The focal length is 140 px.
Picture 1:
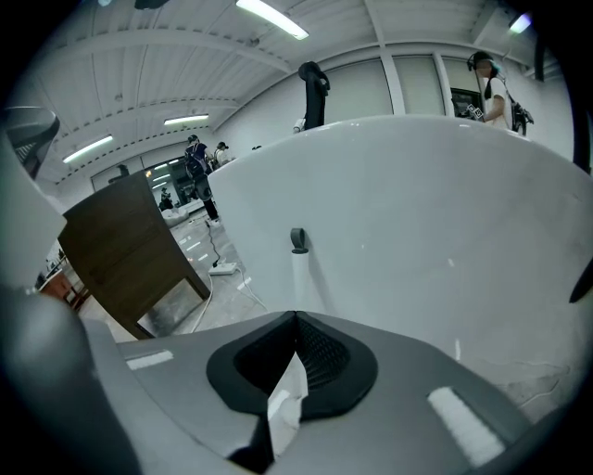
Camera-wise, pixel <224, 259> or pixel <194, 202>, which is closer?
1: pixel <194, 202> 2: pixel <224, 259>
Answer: 2
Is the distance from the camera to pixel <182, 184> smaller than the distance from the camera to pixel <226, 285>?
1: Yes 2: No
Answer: 2
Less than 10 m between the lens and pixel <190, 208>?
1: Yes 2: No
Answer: 1
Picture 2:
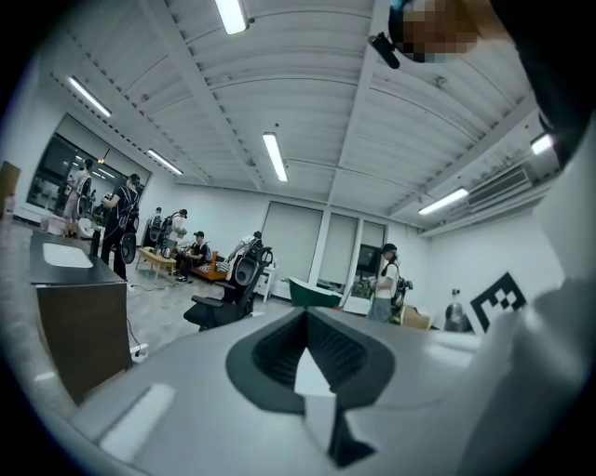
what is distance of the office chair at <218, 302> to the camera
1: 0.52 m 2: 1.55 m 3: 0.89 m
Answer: 3
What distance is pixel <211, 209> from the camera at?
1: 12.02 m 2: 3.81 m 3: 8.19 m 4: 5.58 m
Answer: 2
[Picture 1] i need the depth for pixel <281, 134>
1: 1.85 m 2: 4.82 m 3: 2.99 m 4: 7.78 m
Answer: 3
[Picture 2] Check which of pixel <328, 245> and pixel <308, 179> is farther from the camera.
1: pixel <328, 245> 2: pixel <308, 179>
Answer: 1
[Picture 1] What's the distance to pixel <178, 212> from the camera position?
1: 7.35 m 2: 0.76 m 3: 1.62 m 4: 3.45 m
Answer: 4
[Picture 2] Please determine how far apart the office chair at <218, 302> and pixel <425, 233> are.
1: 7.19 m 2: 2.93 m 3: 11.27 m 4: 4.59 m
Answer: 4
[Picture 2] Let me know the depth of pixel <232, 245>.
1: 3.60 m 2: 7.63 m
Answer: 1
